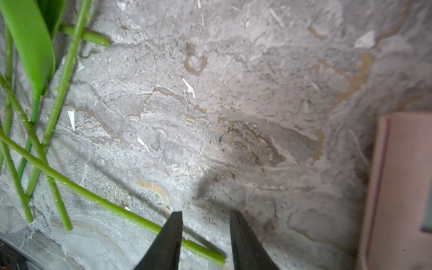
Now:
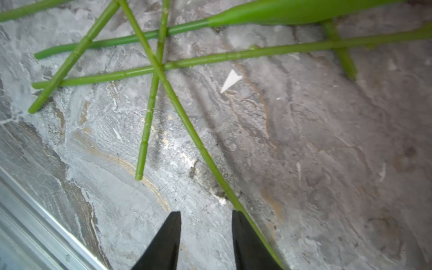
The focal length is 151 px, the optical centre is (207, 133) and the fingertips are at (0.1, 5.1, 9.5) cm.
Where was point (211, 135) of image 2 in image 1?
[89, 165]
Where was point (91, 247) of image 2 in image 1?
out of view
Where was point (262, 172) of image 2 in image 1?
[127, 166]
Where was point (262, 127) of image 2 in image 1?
[103, 132]
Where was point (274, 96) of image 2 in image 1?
[92, 104]
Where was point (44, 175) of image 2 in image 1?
[58, 259]
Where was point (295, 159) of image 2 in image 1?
[134, 138]
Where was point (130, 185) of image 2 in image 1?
[86, 236]
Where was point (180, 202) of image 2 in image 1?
[111, 229]
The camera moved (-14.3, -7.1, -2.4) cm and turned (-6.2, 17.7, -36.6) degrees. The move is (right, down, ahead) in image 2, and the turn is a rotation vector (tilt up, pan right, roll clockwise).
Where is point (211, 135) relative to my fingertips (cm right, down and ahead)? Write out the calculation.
Match in image 1: (89, 165)
Lens distortion: small
Without the rotation = (89, 165) rotated by (6.2, -17.7, 36.6) degrees = (-2, 32)
Parallax in x = -2 − 211 = -213 px
Pixels from centre = -2 − 207 = -209 px
Depth = (focal length × move right − pixels from centre × move ahead) ÷ parallax = (151 × (-14.3) − (-209) × (-2.4)) ÷ (-213) = (-2159.3 − 501.6) ÷ (-213) = -2660.9 ÷ (-213) = 12.5 cm
Right of the camera = (x − centre x) × depth ÷ focal length = (211 − 207) × 12.5 ÷ 151 = 0.3 cm
Down from the camera = (y − centre y) × depth ÷ focal length = (135 − 133) × 12.5 ÷ 151 = 0.2 cm
From the fingertips = (right, down, depth) − fingertips = (0.3, 0.2, 12.5) − (0.1, 5.1, 9.5) = (0.2, -4.9, 3.0) cm
Between the fingers? no
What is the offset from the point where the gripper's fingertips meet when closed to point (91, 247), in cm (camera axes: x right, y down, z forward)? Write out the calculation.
Match in image 1: out of view, so can't triangulate
Depth ≈ 16.4 cm
Right of the camera ≈ -12.6 cm
Down from the camera ≈ 11.6 cm
From the fingertips = (right, down, depth) − fingertips = (-12.6, 11.6, 16.4) − (0.1, 5.1, 9.5) = (-12.7, 6.5, 6.9) cm
Between the fingers? no
